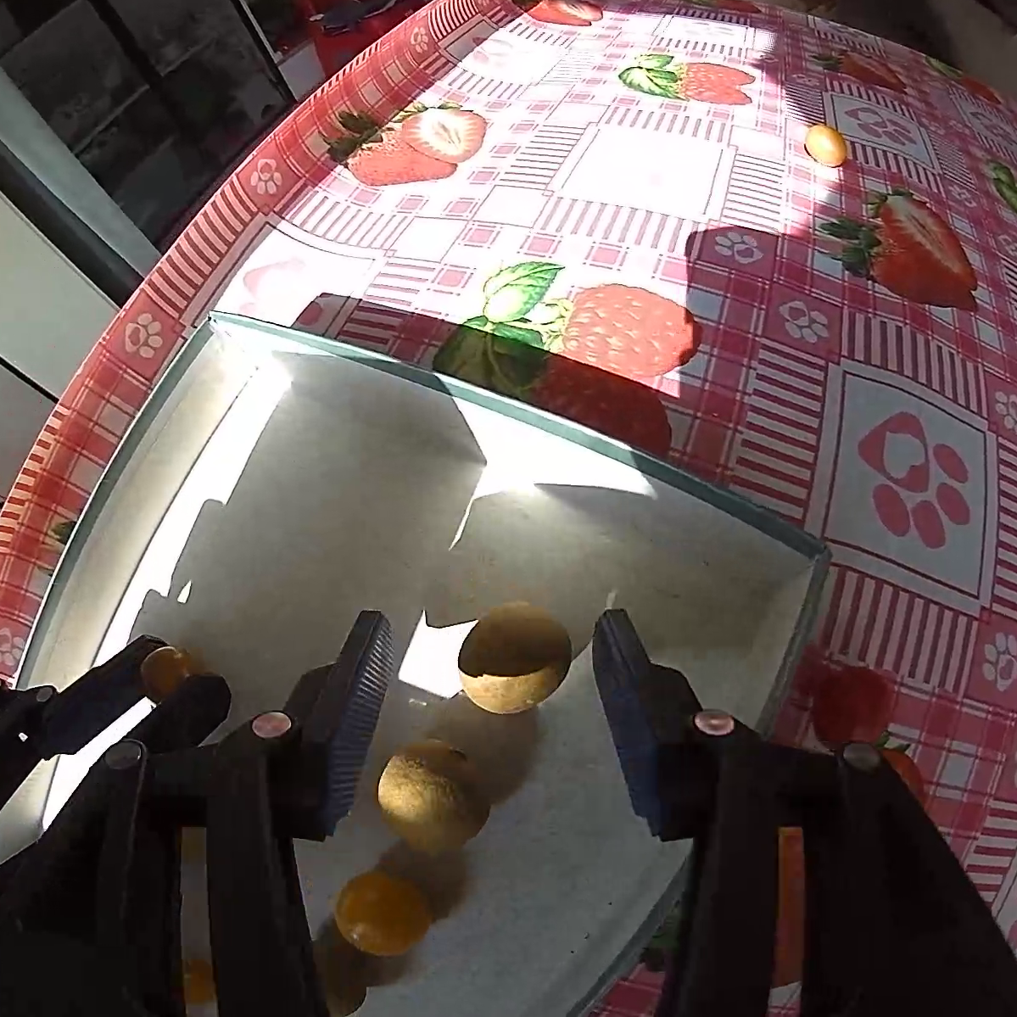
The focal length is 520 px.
With the gripper opened to 1 cm, will the dull yellow-brown round fruit at (514,655) fit between the fingers? (yes/no) -> no
Tell me the distance from the viewpoint to the dull yellow-brown round fruit at (514,655). No need to be exact. -> 11 cm
